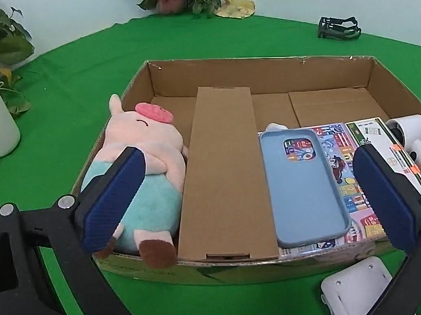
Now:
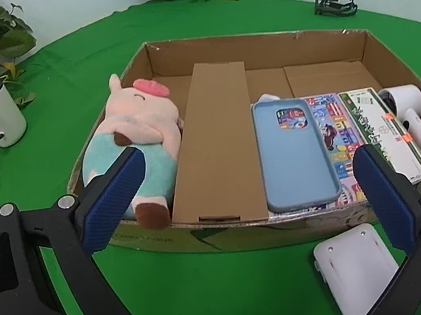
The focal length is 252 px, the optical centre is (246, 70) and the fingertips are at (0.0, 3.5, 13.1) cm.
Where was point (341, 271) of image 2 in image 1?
[348, 303]
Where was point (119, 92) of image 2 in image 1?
[120, 116]
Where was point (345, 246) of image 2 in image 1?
[352, 279]
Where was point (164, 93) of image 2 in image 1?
[168, 119]
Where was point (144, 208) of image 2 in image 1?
[149, 245]
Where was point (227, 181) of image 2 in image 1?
[235, 216]
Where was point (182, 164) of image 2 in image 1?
[187, 197]
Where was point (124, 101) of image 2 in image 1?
[125, 126]
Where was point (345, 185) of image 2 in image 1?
[354, 219]
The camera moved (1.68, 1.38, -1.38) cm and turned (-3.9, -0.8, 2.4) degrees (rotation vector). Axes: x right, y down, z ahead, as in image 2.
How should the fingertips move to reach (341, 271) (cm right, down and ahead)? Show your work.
In image 1: (348, 303)
Lens distortion: too large to triangulate
Estimated depth ~ 16.4 cm
Right of the camera ~ 8.7 cm
Down from the camera ~ 18.4 cm
From the fingertips = (right, down, depth) - fingertips = (8.7, 18.4, 16.4) - (0.0, 3.5, 13.1) = (8.7, 14.9, 3.3) cm
Between the fingers? no
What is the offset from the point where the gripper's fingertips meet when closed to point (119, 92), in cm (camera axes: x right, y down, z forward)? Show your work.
In image 1: (120, 116)
Lens distortion: too large to triangulate
Estimated depth ~ 28.6 cm
Right of the camera ~ -15.9 cm
Down from the camera ~ 2.7 cm
From the fingertips = (right, down, depth) - fingertips = (-15.9, 2.7, 28.6) - (0.0, 3.5, 13.1) = (-15.9, -0.8, 15.5) cm
Between the fingers? no
